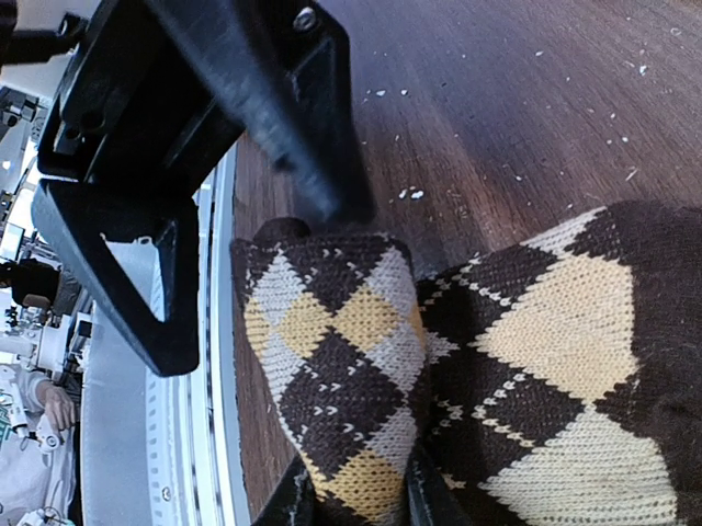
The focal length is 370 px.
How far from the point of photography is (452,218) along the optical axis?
11.8 centimetres

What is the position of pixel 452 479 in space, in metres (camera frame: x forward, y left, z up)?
(0.079, -0.024, -0.054)

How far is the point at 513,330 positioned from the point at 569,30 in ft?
0.36

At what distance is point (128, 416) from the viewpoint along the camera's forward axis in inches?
11.06

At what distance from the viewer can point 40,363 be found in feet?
2.11

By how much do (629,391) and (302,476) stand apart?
0.239 ft

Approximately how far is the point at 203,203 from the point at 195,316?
19.4cm

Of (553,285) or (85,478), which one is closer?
(553,285)

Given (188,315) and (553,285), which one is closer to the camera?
(553,285)

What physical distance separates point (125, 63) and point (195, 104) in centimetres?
3.3

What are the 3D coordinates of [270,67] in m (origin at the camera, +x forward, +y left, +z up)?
(0.061, 0.016, 0.036)

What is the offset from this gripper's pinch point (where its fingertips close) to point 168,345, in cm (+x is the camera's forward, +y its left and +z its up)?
(0.5, 5.6, 3.0)

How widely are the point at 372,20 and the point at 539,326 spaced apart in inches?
7.91

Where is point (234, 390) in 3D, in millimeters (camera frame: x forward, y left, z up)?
(180, 64, -68)

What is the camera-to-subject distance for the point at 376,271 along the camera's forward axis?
0.09 m

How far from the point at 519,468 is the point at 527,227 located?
0.213 ft

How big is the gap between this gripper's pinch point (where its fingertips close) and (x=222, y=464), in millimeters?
115

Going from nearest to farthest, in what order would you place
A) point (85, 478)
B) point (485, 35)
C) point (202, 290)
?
point (485, 35), point (202, 290), point (85, 478)

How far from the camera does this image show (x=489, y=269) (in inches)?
3.63

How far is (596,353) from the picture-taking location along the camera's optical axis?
0.218 feet

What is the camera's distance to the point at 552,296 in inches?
3.01

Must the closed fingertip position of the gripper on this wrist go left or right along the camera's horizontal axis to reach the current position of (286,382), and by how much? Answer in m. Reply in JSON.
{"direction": "left", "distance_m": 0.018}

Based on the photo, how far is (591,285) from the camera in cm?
7.0

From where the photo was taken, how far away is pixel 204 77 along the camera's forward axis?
0.199 feet

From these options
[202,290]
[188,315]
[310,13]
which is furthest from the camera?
[202,290]

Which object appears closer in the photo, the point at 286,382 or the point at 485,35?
the point at 286,382

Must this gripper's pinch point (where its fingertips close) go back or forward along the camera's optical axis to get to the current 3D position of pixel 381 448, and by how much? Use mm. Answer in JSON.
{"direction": "back", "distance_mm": 23}
